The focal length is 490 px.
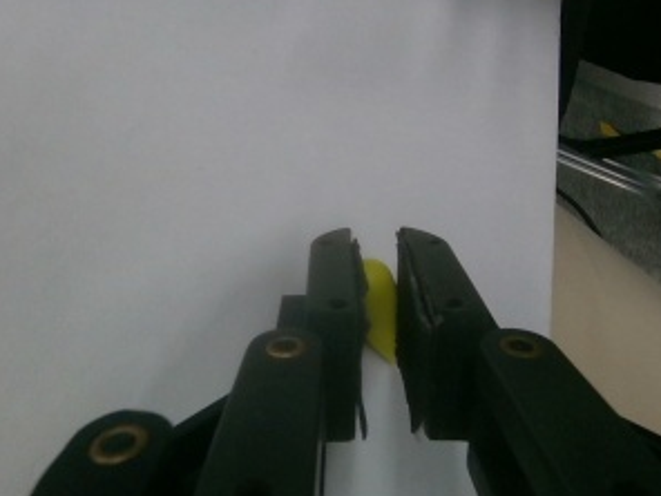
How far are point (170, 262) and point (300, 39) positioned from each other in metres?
0.092

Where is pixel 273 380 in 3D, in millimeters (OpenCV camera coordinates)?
(-7, 17, 63)

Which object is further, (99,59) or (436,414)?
(99,59)

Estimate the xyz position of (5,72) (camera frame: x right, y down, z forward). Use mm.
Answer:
(-84, -46, 124)

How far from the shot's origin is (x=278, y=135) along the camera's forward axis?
13.7 cm

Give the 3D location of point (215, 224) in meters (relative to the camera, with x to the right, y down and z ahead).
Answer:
(-0.028, -0.006, 0.118)

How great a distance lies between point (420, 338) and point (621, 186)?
1.525 meters

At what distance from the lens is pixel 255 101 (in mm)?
141

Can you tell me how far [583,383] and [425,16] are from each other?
0.165 m

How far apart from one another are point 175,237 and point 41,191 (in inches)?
1.27

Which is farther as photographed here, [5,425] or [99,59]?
[99,59]

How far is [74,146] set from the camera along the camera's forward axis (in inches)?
4.67

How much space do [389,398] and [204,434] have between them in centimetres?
5.0

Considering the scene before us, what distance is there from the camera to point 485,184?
0.150 meters

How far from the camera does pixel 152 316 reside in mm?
104

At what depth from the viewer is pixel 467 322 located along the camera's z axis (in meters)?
0.073

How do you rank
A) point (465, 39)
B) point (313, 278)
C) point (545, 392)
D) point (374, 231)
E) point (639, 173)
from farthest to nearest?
point (639, 173) > point (465, 39) > point (374, 231) > point (313, 278) > point (545, 392)

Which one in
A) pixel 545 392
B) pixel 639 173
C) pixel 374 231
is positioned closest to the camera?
pixel 545 392

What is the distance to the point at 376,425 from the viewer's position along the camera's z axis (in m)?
0.107

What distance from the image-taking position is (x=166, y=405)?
0.315ft

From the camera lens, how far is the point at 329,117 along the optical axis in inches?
5.76

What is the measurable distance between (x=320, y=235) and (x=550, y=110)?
0.112m

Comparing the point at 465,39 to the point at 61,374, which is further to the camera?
the point at 465,39
